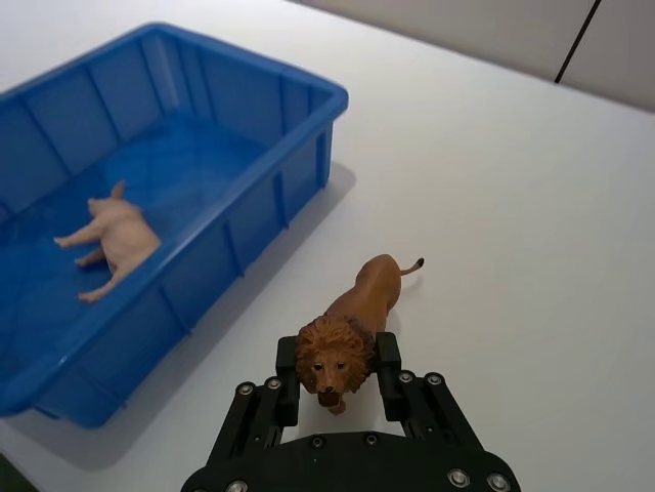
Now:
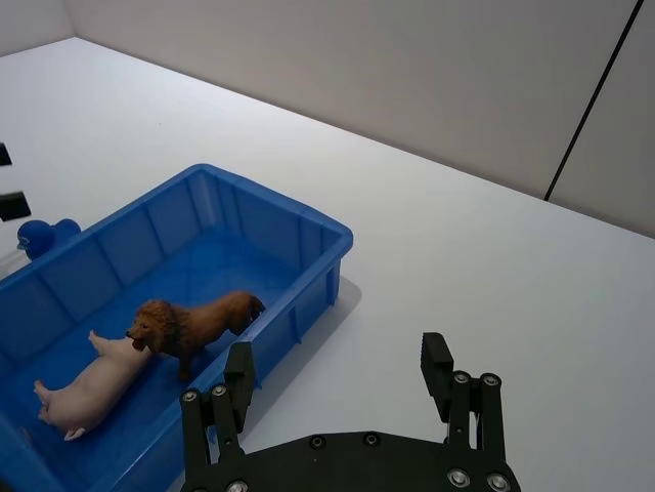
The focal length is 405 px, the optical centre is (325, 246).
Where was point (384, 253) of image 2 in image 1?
[379, 137]
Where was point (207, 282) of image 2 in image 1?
[173, 169]
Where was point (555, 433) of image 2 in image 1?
[580, 312]
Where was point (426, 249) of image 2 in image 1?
[427, 132]
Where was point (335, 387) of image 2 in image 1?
[330, 275]
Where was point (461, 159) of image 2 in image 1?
[461, 40]
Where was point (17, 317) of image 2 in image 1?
out of view
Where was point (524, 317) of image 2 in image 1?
[540, 198]
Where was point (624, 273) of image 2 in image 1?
[647, 152]
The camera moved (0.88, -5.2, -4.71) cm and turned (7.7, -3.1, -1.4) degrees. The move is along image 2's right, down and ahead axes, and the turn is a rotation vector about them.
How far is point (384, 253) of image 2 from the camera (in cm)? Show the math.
In image 1: (379, 137)
Lens distortion: small
Without the rotation = (379, 137) rotated by (-7.7, 3.1, 1.4) degrees = (402, 195)
Parallax in y = 195 − 253 = -58 px
Pixels from centre = 195 − 246 = -51 px
Depth = (focal length × move down − pixels from centre × move ahead) / parallax = (405 × (-5.2) − (-51) × (-4.71)) / (-58) = (-2106 − 240.21) / (-58) = -2346.21 / (-58) = 40.5 cm
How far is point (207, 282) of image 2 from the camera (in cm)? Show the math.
In image 1: (173, 169)
Lens distortion: small
Without the rotation = (173, 169) rotated by (-7.7, 3.1, 1.4) degrees = (201, 222)
Parallax in y = 222 − 282 = -60 px
Pixels from centre = 222 − 246 = -24 px
Depth = (focal length × move down − pixels from centre × move ahead) / parallax = (405 × (-5.2) − (-24) × (-4.71)) / (-60) = (-2106 − 113.04) / (-60) = -2219.04 / (-60) = 37.0 cm
